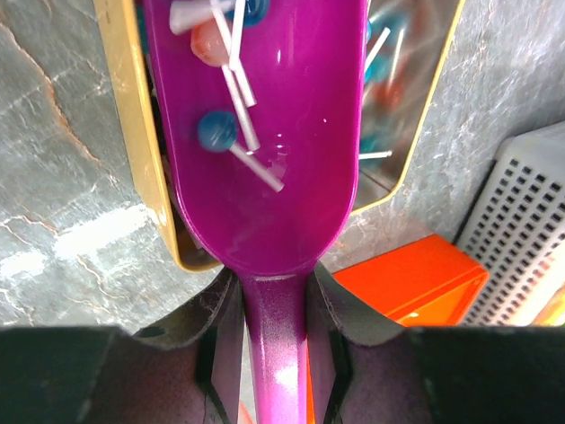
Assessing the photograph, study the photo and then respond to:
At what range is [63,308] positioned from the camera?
164 mm

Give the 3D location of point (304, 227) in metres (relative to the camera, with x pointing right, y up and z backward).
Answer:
(0.008, -0.005, -0.121)

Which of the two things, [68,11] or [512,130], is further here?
[512,130]

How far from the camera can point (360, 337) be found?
0.07 metres

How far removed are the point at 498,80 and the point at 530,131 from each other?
3.74 inches

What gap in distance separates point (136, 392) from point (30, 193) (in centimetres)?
12.1

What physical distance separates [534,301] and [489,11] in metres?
0.24

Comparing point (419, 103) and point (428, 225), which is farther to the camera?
point (428, 225)

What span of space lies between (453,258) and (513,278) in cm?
6.0

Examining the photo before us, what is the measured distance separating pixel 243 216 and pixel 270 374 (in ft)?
0.18

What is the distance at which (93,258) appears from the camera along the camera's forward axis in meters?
0.16

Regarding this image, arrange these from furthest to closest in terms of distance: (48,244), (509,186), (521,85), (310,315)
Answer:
(509,186)
(521,85)
(48,244)
(310,315)

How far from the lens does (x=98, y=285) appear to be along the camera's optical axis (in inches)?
6.61

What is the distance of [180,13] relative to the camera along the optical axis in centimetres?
10.3

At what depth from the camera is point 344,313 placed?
0.279 feet

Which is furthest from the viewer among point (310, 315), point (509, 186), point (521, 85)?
point (509, 186)

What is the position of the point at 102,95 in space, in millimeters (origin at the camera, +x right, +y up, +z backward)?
(-65, 42, -125)

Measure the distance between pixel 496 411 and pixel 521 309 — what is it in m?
0.36

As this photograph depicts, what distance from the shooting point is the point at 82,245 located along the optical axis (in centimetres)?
15.2

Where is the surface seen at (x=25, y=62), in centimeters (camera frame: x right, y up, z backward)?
(-8.0, 4.7, -10.8)

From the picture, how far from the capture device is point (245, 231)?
12.0 centimetres

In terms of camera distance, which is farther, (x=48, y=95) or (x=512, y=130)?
(x=512, y=130)

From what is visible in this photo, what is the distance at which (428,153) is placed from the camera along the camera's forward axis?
27.0 centimetres
